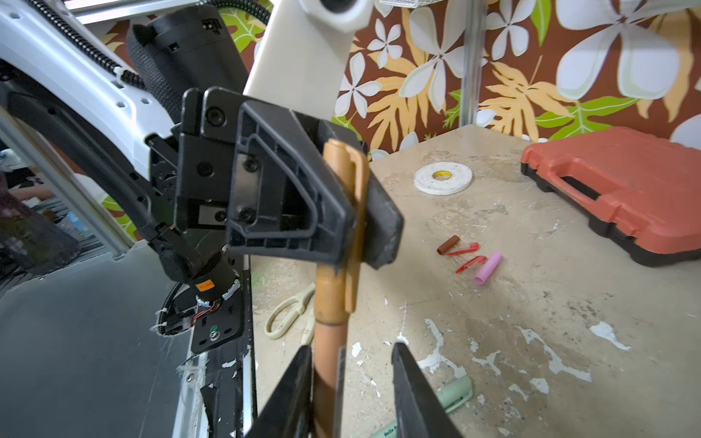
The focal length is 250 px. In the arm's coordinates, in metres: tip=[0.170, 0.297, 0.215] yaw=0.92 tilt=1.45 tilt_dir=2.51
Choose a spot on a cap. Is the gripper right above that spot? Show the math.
Cap: pixel (336, 296)
Spot straight below the gripper: (347, 358)
Error right in the image: about 0.003 m
Error up in the image: about 0.002 m
Image right, in the arm's axes = (cos(yaw), sin(yaw)) = (cos(0.92), sin(0.92)) = (0.606, 0.796)
Image up, in the arm's axes = (-sin(yaw), cos(yaw)) = (-0.796, 0.606)
Move = error right * image right + error up * image up = 0.003 * (0.606, 0.796) + 0.002 * (-0.796, 0.606) = (0.000, 0.004) m
Goal = tip + move = (0.170, 0.297) + (0.000, 0.004) = (0.170, 0.301) m
Distance to move = sqrt(0.000^2 + 0.004^2) = 0.004 m
Lined up (within 0.02 m)? 0.004 < 0.02, so yes
